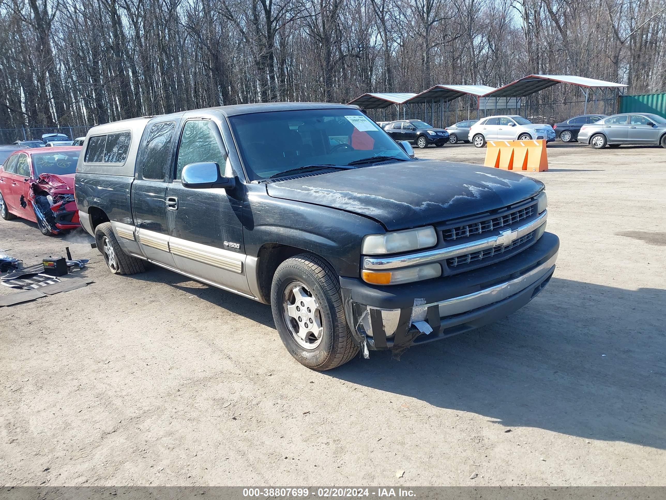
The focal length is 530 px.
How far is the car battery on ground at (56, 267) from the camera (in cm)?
709.0
